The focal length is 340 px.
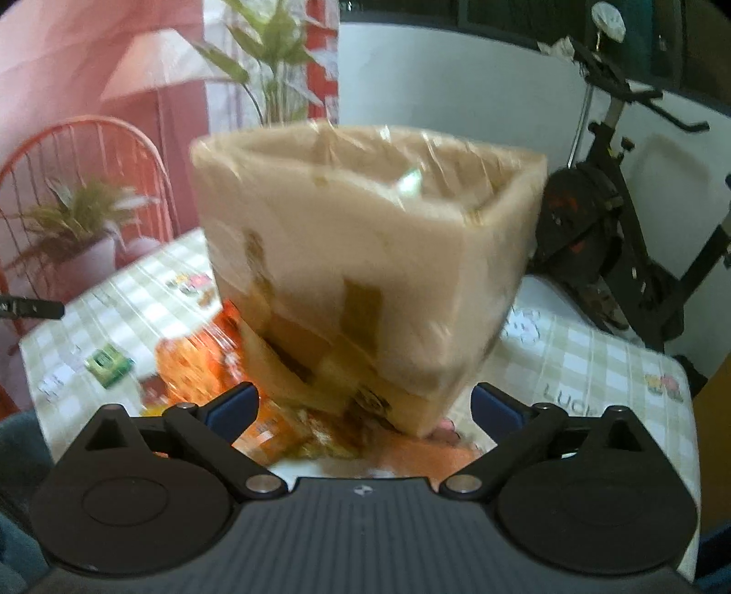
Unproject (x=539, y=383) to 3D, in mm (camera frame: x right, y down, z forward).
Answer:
(195, 89, 336)

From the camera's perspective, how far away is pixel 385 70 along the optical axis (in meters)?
0.99

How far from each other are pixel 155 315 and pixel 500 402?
466 millimetres

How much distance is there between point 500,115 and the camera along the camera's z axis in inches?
45.14

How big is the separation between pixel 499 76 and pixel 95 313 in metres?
1.45

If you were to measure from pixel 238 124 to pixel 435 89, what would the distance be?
0.79 metres

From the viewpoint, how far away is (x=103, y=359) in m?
0.33

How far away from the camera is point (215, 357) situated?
0.28m

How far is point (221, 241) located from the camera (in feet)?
1.00

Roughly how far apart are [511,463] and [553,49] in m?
1.68

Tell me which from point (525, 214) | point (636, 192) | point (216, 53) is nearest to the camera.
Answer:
point (525, 214)

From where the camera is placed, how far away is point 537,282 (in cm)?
136.6

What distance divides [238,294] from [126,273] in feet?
1.15

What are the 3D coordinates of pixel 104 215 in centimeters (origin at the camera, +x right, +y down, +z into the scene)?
(-48.3, -16.3, 48.9)

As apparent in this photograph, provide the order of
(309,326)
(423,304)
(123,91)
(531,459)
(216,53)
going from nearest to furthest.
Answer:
(531,459) → (423,304) → (309,326) → (123,91) → (216,53)

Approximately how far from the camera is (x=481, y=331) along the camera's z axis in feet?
0.81

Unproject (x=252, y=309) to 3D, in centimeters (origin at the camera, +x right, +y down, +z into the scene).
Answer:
(-10.7, 0.6, 31.9)

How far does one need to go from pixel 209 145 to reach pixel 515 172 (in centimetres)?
29.9

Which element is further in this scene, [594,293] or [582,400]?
[594,293]

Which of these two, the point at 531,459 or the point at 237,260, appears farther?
the point at 237,260

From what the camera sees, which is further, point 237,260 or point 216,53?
point 216,53

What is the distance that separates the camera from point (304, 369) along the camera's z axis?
0.31 meters

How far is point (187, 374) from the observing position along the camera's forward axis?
279 mm
